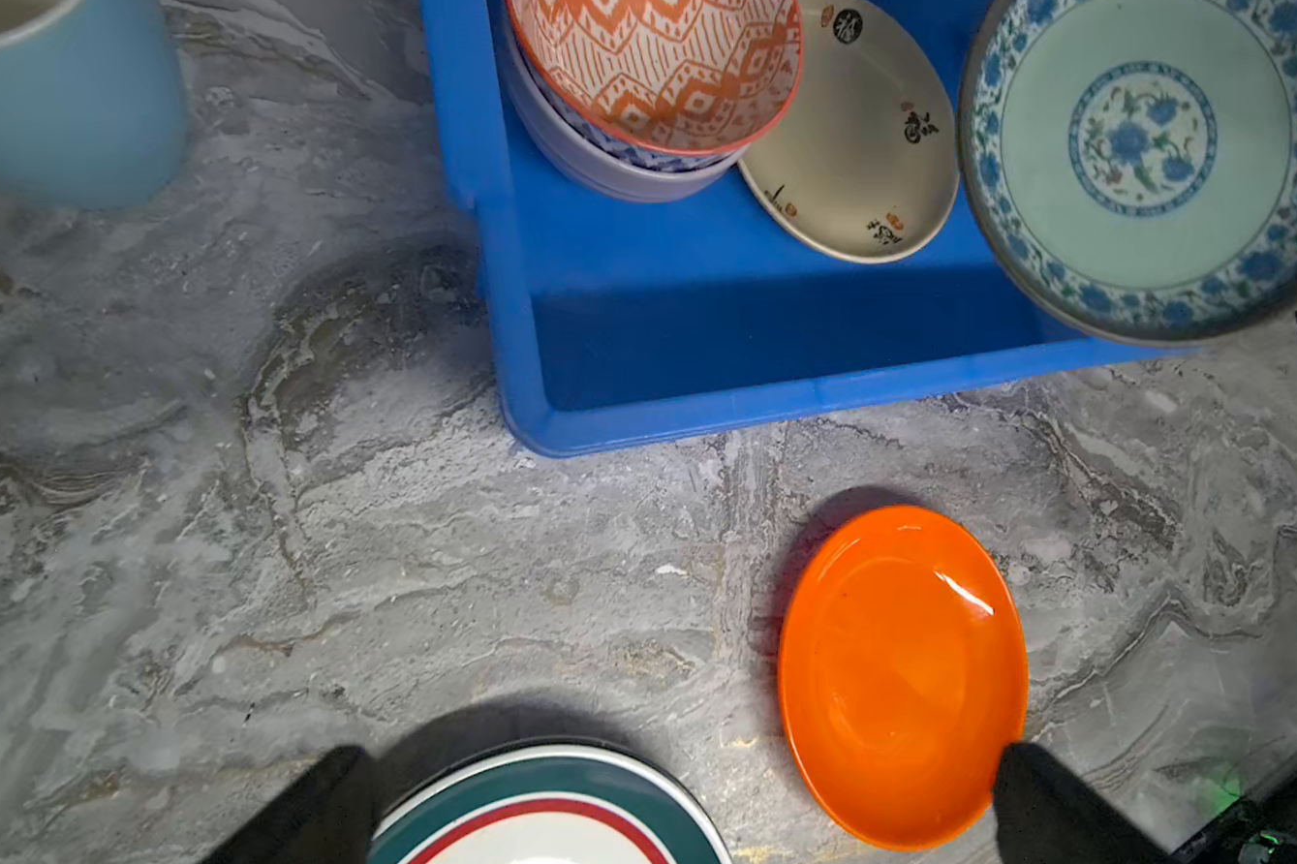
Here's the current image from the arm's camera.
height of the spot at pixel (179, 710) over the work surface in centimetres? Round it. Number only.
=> 0
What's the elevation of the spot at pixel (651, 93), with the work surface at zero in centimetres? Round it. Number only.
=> 4
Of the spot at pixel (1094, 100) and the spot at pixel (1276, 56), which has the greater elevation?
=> spot at pixel (1276, 56)
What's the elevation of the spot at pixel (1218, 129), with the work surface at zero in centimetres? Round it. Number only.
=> 16
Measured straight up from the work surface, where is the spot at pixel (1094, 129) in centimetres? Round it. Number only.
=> 14
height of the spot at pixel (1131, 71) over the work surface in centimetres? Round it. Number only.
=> 15
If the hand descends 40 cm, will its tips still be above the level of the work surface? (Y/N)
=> N
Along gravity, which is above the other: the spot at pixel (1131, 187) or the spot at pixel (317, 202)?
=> spot at pixel (1131, 187)
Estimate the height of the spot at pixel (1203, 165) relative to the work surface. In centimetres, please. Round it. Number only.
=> 16
